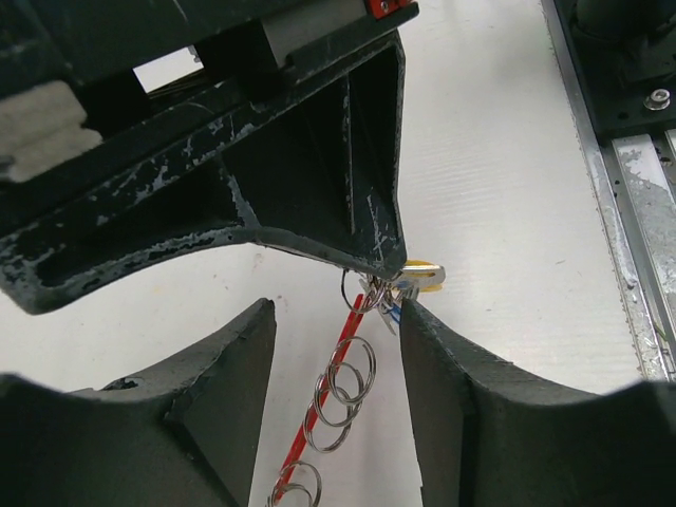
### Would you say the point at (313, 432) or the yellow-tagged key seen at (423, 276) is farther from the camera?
It's the point at (313, 432).

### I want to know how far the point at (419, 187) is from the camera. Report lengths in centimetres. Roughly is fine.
Roughly 30 cm.

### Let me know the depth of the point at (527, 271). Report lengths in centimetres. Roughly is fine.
Estimated at 25 cm.

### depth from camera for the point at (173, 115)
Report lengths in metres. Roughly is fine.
The depth is 0.07 m.

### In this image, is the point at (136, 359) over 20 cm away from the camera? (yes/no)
yes

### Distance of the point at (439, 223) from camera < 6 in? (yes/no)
no

